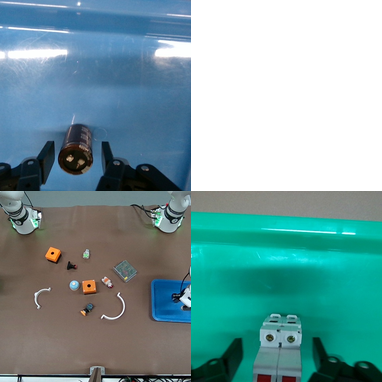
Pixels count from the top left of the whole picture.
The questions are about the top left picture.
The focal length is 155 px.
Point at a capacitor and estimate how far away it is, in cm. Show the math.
Pixel: (77, 148)
Endpoints: (60, 149), (92, 149)
Size in the image = 92 - 60 = 32 px
Real size ≈ 2.7 cm
Distance from the camera = focal length · real size / size in the image = 155 · 2.7 / 32 = 13.1 cm
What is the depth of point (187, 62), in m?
0.159
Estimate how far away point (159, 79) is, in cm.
16.3
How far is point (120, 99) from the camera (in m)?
0.168
